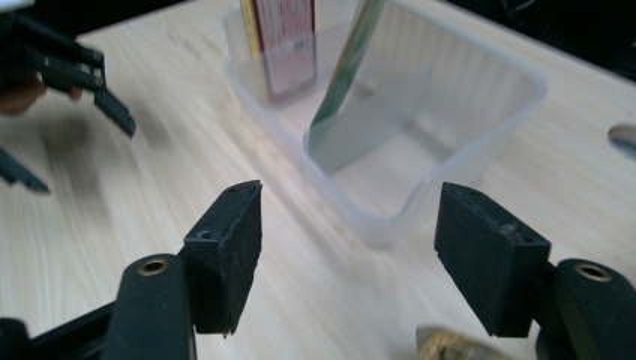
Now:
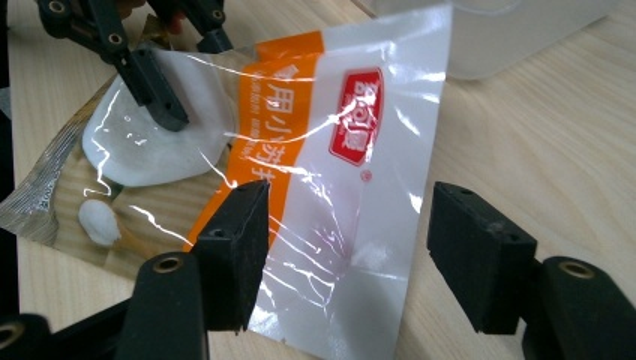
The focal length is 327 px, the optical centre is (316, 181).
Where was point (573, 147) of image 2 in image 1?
[456, 307]
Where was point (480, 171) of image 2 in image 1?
[387, 334]
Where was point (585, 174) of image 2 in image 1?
[464, 333]
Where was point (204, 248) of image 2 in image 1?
on the gripper
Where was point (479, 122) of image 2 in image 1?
[386, 283]
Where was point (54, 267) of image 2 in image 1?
out of view
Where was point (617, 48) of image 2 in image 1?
hidden
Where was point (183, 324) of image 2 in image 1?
on the gripper
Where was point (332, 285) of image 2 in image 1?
out of view
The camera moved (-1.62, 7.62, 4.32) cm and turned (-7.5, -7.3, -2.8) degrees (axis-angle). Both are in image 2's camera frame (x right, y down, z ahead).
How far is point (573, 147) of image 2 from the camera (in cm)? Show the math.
In image 1: (456, 307)
Lens distortion: small
With the camera's turn undone = (456, 307) rotated by (7.5, 7.3, 2.8) degrees = (495, 274)
Shift in y = 274 − 147 = 127 px
Pixels from centre = 274 − 181 = 93 px
Depth = (focal length × move down − pixels from centre × move ahead) ÷ shift = (327 × 7.62 − 93 × 4.32) ÷ 127 = (2491.74 − 401.76) ÷ 127 = 2089.98 ÷ 127 = 16.5 cm
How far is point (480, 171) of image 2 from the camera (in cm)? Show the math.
In image 1: (387, 334)
Lens distortion: small
With the camera's turn undone = (387, 334) rotated by (7.5, 7.3, 2.8) degrees = (421, 293)
Shift in y = 293 − 171 = 122 px
Pixels from centre = 293 − 181 = 112 px
Depth = (focal length × move down − pixels from centre × move ahead) ÷ shift = (327 × 7.62 − 112 × 4.32) ÷ 122 = (2491.74 − 483.84) ÷ 122 = 2007.9 ÷ 122 = 16.5 cm
